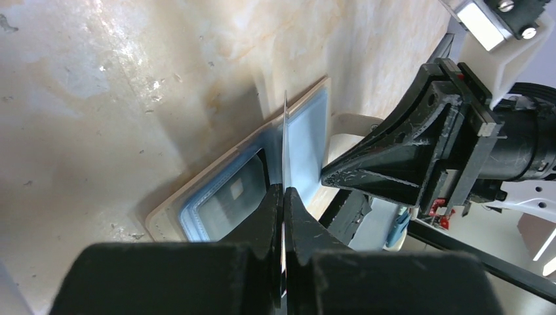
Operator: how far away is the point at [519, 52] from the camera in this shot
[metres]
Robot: 0.15 m.
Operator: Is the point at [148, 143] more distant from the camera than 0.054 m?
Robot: Yes.
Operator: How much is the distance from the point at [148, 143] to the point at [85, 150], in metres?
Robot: 0.02 m.
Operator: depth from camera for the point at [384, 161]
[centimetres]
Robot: 22 cm.
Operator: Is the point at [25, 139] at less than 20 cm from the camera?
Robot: Yes.
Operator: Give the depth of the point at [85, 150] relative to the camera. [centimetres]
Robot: 10 cm.
